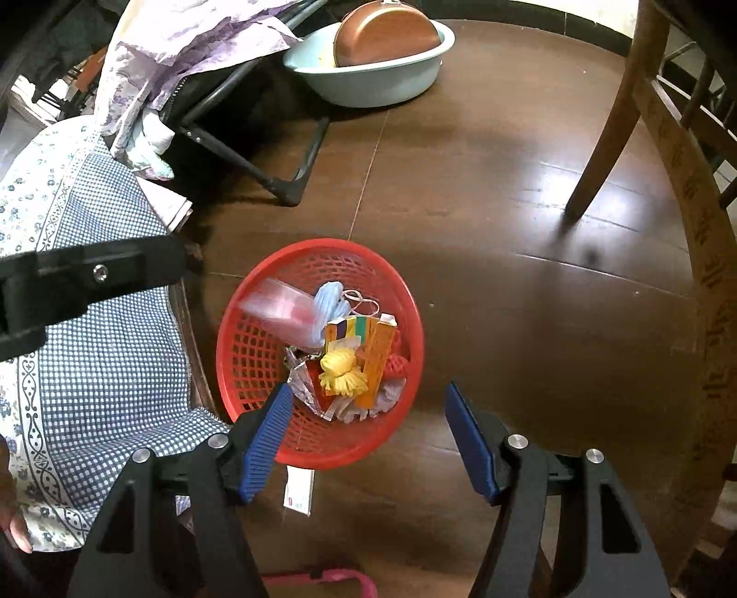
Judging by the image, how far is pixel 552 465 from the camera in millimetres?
66

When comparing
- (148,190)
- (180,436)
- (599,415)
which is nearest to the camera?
(180,436)

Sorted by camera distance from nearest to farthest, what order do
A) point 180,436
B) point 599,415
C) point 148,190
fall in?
1. point 180,436
2. point 599,415
3. point 148,190

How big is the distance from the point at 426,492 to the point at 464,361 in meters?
0.193

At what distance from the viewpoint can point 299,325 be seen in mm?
286

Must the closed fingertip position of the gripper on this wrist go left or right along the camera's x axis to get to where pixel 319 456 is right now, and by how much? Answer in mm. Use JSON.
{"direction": "left", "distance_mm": 43}

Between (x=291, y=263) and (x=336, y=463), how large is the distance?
19.3 centimetres

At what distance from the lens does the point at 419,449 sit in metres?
0.352

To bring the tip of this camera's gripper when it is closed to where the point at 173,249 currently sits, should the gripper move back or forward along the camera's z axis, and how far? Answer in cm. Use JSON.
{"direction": "back", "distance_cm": 4.5}

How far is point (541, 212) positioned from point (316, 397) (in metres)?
0.431

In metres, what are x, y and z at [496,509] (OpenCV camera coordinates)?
(0.176, 0.273, 0.298)

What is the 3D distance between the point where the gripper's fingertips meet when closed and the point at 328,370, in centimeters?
16.4

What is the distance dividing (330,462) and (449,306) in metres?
0.267

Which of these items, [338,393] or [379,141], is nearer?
[338,393]

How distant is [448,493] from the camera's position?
0.323 meters

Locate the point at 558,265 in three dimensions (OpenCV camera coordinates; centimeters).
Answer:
(28.4, -7.3, 35.4)

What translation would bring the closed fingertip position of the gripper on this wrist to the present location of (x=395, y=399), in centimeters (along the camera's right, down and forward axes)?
(2.7, 5.7, 17.0)

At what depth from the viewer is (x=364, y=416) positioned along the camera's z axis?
0.313 meters

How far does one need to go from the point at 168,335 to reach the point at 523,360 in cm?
47.8

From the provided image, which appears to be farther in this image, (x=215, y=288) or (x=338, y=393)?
(x=215, y=288)

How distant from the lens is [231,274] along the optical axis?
0.518m

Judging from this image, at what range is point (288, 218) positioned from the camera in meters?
0.507

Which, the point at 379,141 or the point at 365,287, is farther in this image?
the point at 379,141

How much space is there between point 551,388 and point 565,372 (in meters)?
0.031

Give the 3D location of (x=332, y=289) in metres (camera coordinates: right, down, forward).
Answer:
(-0.040, -0.027, 0.305)

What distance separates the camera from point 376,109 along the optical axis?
524 millimetres

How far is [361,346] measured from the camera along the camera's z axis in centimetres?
30.1
